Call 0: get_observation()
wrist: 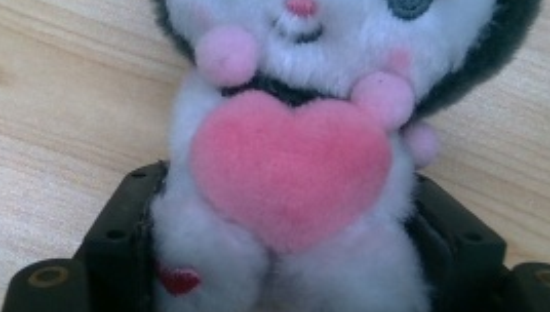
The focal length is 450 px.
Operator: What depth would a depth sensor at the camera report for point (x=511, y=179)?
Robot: 124 millimeters.
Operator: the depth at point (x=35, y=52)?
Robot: The camera is 110 millimeters from point (x=35, y=52).
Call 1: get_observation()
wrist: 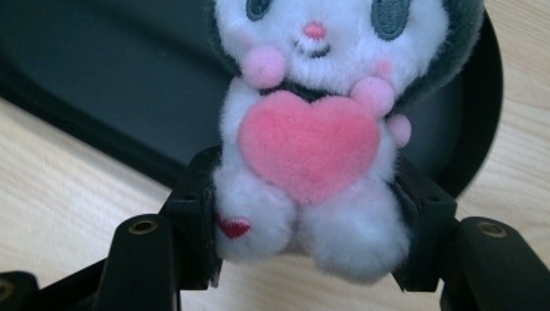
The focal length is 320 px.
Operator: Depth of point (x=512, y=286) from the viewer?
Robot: The camera is 54 millimeters from point (x=512, y=286).
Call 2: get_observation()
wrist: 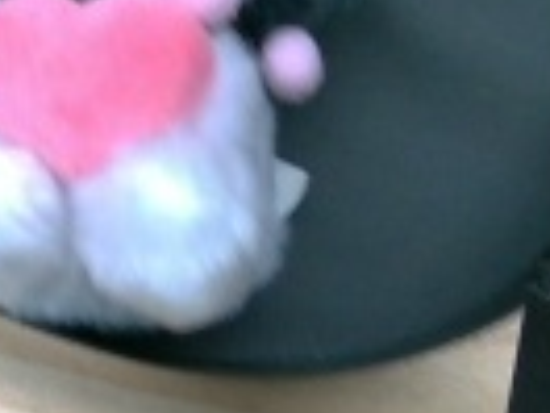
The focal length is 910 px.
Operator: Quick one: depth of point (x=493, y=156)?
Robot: Roughly 164 millimeters.
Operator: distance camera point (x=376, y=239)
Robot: Looks like 160 millimeters.
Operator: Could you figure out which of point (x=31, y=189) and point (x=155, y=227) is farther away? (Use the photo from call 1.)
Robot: Point (x=31, y=189) is further away.
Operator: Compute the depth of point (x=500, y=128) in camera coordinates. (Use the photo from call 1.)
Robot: The camera is 172 millimeters from point (x=500, y=128).
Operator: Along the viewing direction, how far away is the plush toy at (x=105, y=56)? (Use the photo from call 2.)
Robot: The camera is 118 millimeters from the plush toy at (x=105, y=56).
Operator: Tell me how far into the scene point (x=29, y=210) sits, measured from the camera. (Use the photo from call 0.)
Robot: Close to 109 millimeters.
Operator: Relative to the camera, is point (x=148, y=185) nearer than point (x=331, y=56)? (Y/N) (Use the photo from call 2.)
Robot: Y.
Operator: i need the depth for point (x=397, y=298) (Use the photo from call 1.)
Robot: 165 millimeters or so.
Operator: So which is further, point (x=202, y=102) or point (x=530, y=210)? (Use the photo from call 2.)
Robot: The more distant is point (x=530, y=210).
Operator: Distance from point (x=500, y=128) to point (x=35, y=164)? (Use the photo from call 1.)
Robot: My estimate is 252 millimeters.
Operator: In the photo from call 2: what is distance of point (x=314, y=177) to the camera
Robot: It's about 161 millimeters away.
